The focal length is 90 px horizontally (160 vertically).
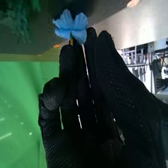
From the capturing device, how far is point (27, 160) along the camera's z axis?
1.091 m

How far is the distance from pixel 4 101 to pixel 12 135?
23.4 cm

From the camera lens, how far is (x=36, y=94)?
1.176 meters

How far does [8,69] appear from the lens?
0.945 meters

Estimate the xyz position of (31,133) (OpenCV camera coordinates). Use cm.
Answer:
(-71.5, 37.3, 112.0)

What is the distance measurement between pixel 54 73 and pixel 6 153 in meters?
0.801

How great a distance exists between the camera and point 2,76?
909 millimetres

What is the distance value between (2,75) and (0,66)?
2.20 inches

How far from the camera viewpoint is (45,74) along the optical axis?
126.4cm

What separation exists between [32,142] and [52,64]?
27.07 inches

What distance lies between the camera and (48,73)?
130.2cm

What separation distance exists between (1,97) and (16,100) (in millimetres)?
135

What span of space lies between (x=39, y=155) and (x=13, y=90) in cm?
61.1

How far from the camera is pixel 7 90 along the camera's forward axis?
3.064 feet

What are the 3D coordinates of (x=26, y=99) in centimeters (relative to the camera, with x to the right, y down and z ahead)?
(-74.5, 11.5, 107.7)

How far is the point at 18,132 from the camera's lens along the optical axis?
39.92 inches

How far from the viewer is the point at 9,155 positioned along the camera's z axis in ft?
3.117

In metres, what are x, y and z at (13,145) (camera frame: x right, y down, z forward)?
(-0.830, 0.403, 0.974)
